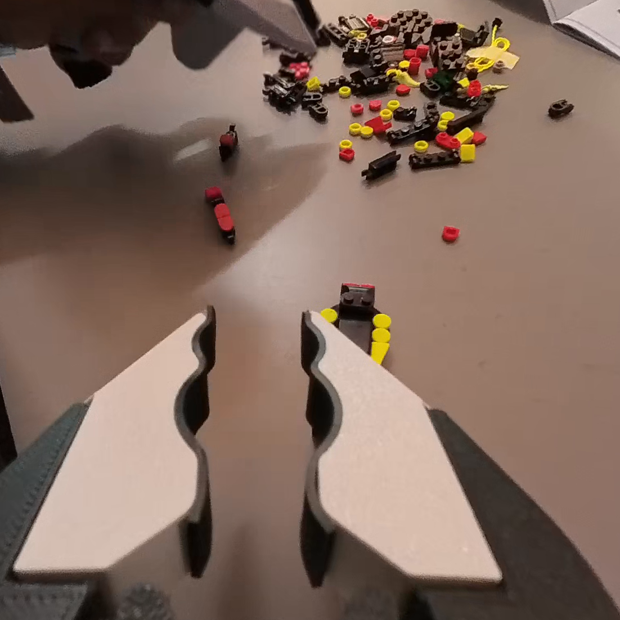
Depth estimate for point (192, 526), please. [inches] 2.6 inches.
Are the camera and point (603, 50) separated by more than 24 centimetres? Yes.
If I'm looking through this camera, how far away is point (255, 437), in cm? 19.0 centimetres.
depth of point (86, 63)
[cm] 28.0 centimetres.
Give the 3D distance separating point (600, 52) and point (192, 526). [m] 0.414 metres.
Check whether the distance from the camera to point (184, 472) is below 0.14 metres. Yes.
